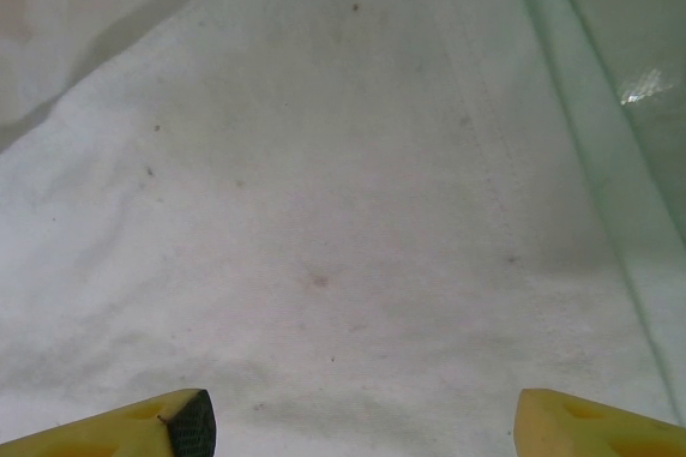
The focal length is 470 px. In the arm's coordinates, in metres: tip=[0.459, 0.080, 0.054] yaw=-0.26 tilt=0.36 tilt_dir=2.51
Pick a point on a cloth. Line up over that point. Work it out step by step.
Cloth: at (308, 205)
Going straight down, the gripper lands at: (412, 318)
Gap right in the image ≈ -0.030 m
Gap up in the image ≈ 0.029 m
Image right, in the arm's axes = (cos(yaw), sin(yaw)) = (cos(-0.26), sin(-0.26)) = (0.966, -0.257)
Image up, in the arm's axes = (-sin(yaw), cos(yaw)) = (0.257, 0.966)
Move = gap right * image right + gap up * image up = -0.030 * (0.966, -0.257) + 0.029 * (0.257, 0.966) = (-0.022, 0.036) m
Target = tip + move = (0.459, 0.080) + (-0.022, 0.036) = (0.437, 0.116) m
Distance to move = sqrt((-0.022)^2 + 0.036^2) = 0.042 m
Lined up to begin with (within 0.02 m)? 0.042 >= 0.02, so no
